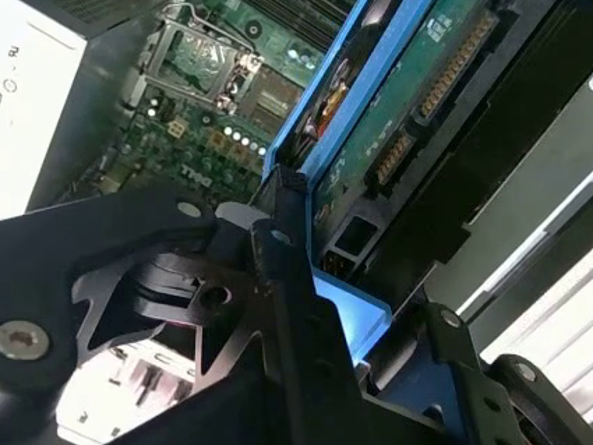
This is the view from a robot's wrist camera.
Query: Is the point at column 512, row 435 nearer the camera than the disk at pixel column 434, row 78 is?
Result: yes
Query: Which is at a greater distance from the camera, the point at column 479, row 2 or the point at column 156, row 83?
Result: the point at column 156, row 83
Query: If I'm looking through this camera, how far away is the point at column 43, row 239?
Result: 3.3 inches
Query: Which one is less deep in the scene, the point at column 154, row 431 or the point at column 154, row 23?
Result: the point at column 154, row 431
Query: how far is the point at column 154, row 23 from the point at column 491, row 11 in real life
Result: 11.9 inches
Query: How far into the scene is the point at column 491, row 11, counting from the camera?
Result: 4.3 inches
